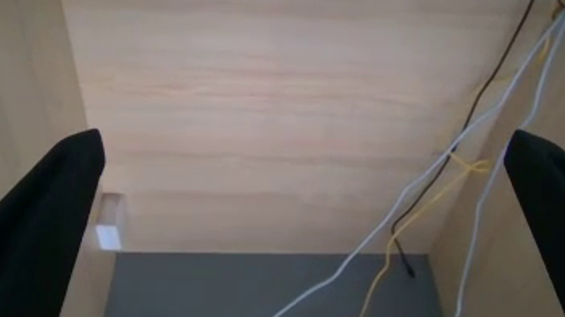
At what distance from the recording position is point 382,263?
3.846 ft

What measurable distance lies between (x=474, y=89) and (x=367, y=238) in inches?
16.34

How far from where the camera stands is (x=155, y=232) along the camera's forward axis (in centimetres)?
110.0

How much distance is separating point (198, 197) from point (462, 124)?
0.51 m

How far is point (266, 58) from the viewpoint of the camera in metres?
0.81

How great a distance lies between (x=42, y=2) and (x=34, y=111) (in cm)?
13.7

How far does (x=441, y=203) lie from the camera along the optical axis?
3.543 feet

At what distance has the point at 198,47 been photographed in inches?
30.95

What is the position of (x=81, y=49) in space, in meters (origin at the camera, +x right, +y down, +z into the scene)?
(-0.295, -0.158, 0.766)

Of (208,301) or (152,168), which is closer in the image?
(152,168)

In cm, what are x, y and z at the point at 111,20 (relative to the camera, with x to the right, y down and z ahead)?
(-24.2, -19.3, 74.0)

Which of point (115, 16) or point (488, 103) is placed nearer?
point (115, 16)

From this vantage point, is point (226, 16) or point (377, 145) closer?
point (226, 16)

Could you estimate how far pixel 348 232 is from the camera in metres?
1.14

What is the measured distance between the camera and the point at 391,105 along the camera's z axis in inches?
35.49

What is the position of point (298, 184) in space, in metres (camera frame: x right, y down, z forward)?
(0.028, 0.053, 1.030)

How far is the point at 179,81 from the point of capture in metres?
0.83

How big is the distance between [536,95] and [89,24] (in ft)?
2.22

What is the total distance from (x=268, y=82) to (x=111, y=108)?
25.6 cm

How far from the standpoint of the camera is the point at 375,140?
37.71 inches

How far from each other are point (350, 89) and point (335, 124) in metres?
0.08

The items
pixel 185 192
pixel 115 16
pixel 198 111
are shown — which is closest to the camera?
pixel 115 16

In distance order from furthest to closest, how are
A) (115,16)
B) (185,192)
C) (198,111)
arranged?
(185,192) → (198,111) → (115,16)
